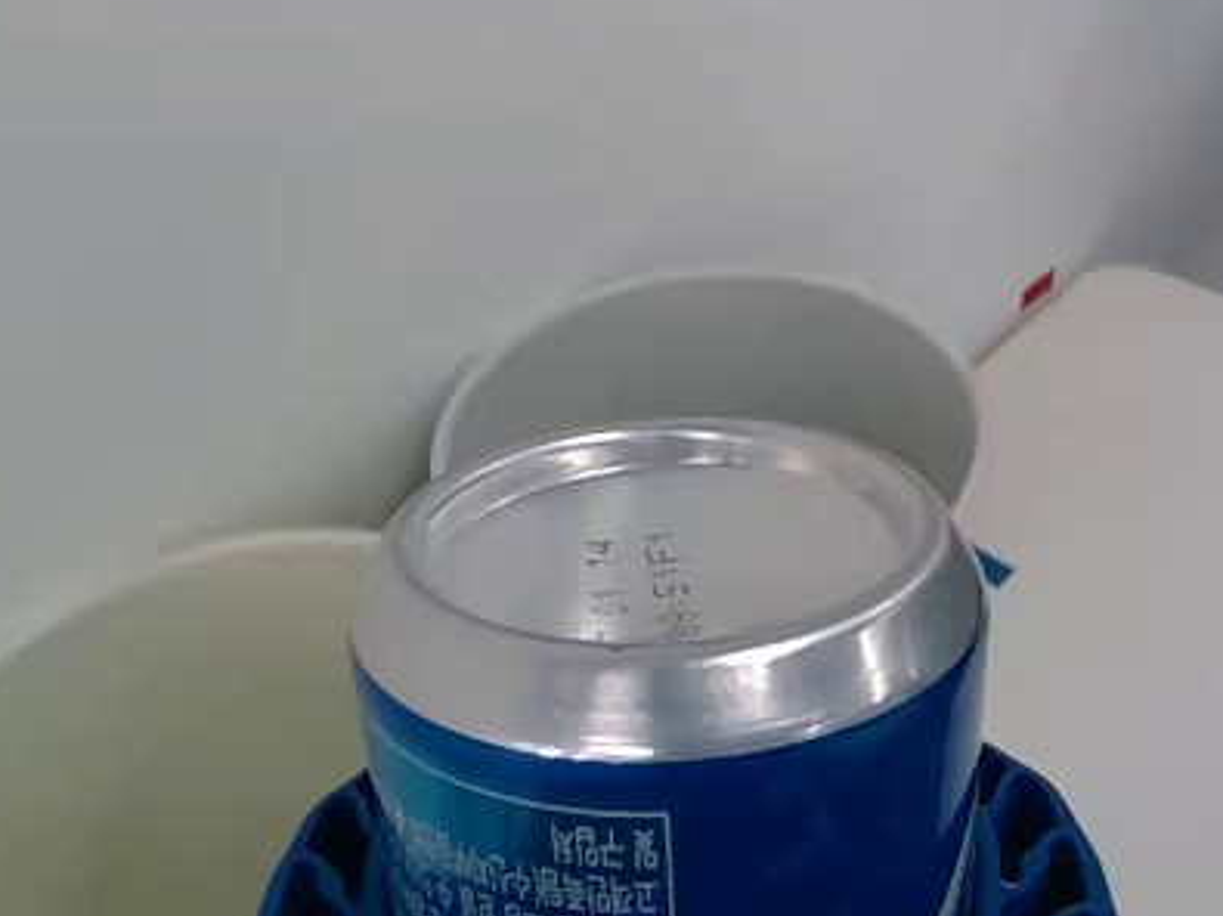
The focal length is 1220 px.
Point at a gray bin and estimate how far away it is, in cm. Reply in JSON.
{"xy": [704, 351], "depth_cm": 56.1}
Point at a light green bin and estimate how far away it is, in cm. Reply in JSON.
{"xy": [97, 871], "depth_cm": 42.6}
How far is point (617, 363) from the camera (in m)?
0.545
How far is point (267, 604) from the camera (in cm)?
42.7
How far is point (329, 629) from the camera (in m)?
0.436
